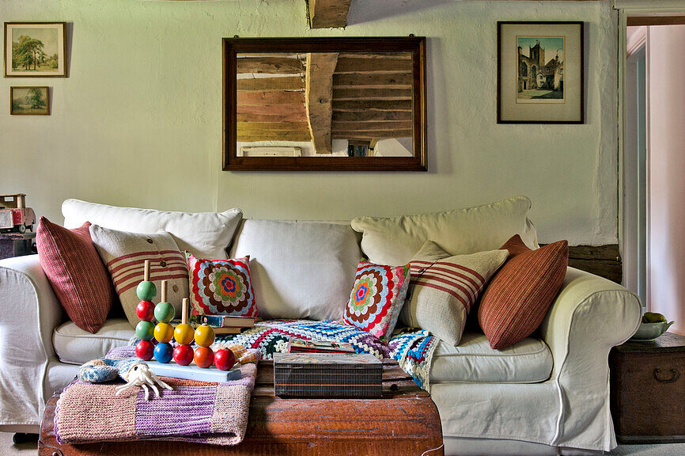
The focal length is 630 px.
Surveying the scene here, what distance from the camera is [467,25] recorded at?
3451 millimetres

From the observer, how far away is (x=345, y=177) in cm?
341

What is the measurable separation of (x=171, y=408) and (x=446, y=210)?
2426 mm

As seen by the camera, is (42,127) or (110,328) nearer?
(110,328)

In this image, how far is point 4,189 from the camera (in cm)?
332

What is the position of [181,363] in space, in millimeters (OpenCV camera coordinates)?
(-372, 314, 1427)

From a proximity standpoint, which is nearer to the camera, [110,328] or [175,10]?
[110,328]

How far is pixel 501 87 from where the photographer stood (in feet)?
11.3

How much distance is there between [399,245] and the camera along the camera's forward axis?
110 inches

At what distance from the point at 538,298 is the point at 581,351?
0.74 ft

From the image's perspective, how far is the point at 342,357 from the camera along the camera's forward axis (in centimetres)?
145

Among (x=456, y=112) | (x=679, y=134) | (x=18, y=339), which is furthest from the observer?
(x=679, y=134)

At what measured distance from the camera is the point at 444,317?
229cm

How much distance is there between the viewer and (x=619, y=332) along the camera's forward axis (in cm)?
218

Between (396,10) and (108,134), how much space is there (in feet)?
5.55

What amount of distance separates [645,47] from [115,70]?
3967 millimetres

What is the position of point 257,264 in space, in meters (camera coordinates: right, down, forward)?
(-0.38, 0.16, 2.76)

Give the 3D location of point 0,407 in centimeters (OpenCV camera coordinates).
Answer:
(-123, 65, 219)

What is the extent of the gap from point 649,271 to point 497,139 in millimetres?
2382

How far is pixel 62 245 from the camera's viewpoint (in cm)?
229

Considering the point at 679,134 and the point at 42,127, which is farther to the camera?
the point at 679,134

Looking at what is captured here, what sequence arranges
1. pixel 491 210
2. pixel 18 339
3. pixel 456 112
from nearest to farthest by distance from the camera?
pixel 18 339
pixel 491 210
pixel 456 112

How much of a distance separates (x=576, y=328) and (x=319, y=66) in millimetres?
1938
